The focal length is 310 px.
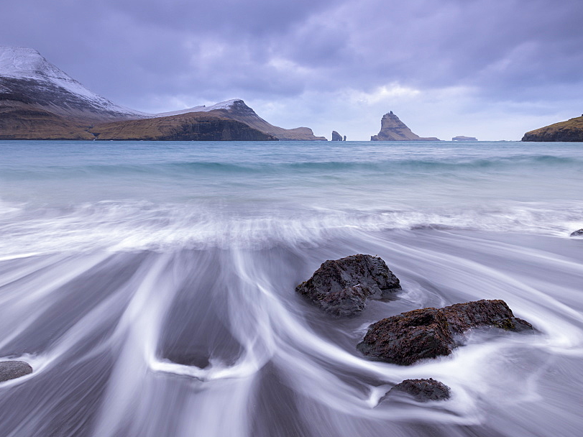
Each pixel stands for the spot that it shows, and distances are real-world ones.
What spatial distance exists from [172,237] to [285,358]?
12.3ft

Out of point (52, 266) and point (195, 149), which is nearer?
point (52, 266)

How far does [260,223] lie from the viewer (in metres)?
6.68

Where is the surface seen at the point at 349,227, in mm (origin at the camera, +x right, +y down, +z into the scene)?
(1186, 182, 6549)

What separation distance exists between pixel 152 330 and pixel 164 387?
789 millimetres

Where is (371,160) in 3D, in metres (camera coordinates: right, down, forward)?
(6.39, -4.70, 25.66)

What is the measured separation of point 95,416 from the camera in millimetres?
1870

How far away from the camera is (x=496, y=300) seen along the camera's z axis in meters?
2.96

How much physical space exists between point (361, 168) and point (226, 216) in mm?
15020

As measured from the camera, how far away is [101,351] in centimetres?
248

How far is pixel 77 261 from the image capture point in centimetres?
426

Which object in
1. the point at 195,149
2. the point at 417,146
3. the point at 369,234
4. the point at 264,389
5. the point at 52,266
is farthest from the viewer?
the point at 417,146

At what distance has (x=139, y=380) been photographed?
7.15 feet

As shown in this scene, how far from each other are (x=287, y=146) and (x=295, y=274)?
6744cm

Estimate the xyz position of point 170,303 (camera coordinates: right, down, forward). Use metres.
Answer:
(-1.30, 0.91, 3.29)

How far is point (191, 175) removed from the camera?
55.9 feet

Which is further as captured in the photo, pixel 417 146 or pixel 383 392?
pixel 417 146

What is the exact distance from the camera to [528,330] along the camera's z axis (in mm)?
2805

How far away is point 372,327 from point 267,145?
2838 inches

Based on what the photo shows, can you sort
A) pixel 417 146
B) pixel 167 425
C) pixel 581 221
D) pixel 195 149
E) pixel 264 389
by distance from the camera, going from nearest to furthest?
1. pixel 167 425
2. pixel 264 389
3. pixel 581 221
4. pixel 195 149
5. pixel 417 146

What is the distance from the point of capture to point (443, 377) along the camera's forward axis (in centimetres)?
220

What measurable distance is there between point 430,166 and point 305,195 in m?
13.8

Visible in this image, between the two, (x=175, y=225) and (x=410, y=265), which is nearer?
(x=410, y=265)
